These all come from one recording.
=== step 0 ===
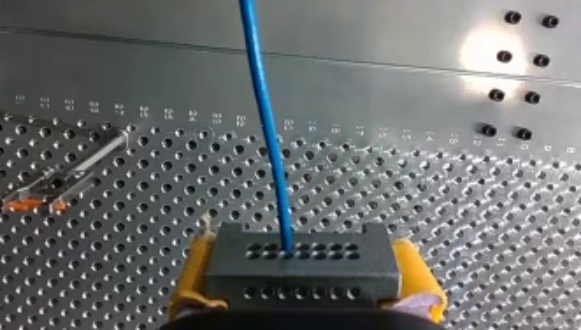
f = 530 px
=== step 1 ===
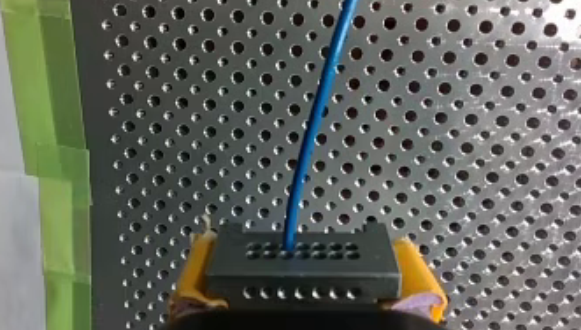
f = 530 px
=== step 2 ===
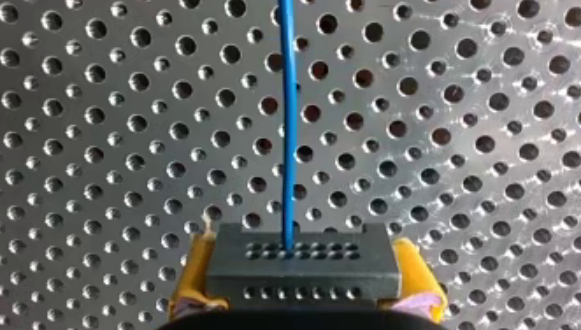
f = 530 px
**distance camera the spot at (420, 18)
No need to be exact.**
23 centimeters

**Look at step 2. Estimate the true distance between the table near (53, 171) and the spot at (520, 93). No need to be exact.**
22 centimeters

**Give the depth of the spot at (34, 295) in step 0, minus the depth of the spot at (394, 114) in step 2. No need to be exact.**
24 centimeters

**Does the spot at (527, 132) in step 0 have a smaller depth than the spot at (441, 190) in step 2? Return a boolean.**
False

